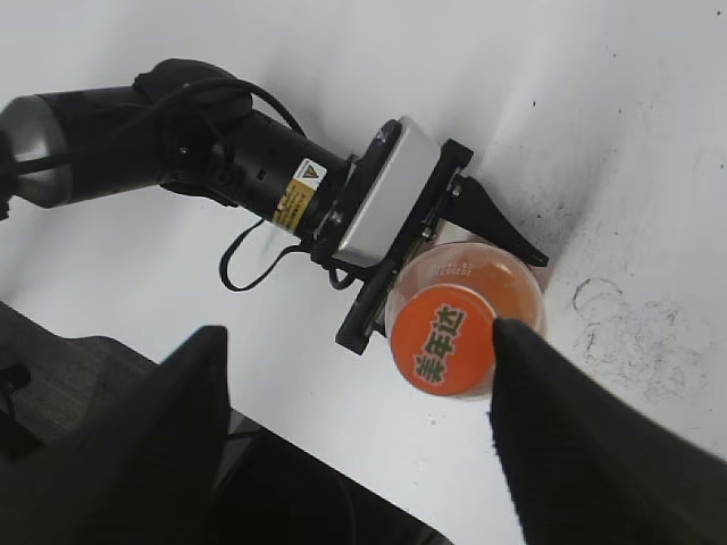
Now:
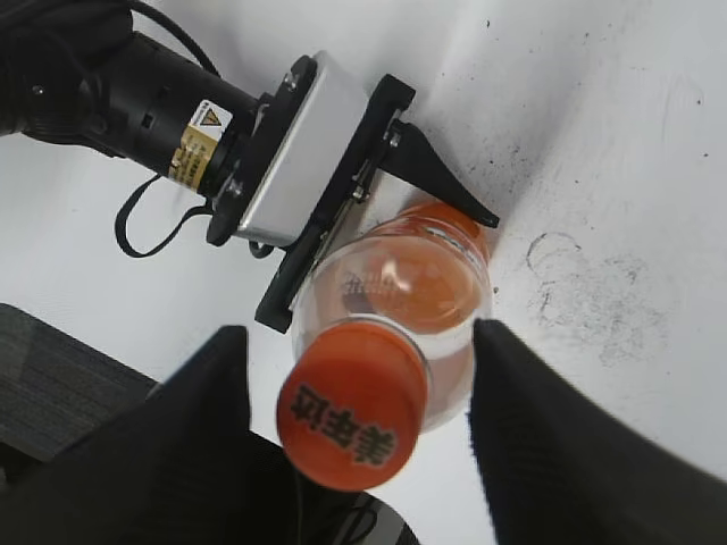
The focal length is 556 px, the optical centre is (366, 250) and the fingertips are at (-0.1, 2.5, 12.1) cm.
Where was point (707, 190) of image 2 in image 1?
out of view
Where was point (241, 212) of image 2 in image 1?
[340, 237]
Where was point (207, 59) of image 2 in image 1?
[301, 131]
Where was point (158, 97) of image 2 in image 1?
[270, 156]
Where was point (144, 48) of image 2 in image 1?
[261, 121]
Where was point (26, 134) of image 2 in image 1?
[164, 186]
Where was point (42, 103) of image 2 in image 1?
[182, 160]
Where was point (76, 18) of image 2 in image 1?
[213, 96]
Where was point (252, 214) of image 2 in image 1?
[350, 236]
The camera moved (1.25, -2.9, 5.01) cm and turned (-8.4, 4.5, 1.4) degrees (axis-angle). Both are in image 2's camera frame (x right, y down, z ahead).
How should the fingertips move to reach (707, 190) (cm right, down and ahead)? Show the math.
In image 1: out of view, so can't triangulate
Depth: about 30.2 cm
Right of the camera: about 18.3 cm
Down from the camera: about -3.3 cm
From the fingertips = (right, down, depth) - fingertips = (18.3, -3.3, 30.2) - (-0.1, 2.5, 12.1) = (18.4, -5.8, 18.1) cm
If I closed now, would that point be between the fingertips? no
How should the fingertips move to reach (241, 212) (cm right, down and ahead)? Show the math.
In image 1: (340, 237)
Lens distortion: small
With the camera's turn undone = (340, 237) rotated by (8.4, -4.5, -1.4) degrees = (294, 155)
Disparity in y = 155 - 212 = -57 px
Pixels from centre = 155 - 250 = -95 px
Depth = (focal length * move down - pixels from centre * move ahead) / disparity = (556 * (-2.9) - (-95) * 5.01) / (-57) = (-1612.4 - (-475.95)) / (-57) = -1136.45 / (-57) = 19.9 cm
Right of the camera = (x - centre x) * depth / focal length = (241 - 366) * 19.9 / 556 = -4.5 cm
Down from the camera = (y - centre y) * depth / focal length = (212 - 250) * 19.9 / 556 = -1.4 cm
From the fingertips = (right, down, depth) - fingertips = (-4.5, -1.4, 19.9) - (-0.1, 2.5, 12.1) = (-4.4, -3.9, 7.8) cm
If I closed now, would that point be between the fingertips? no
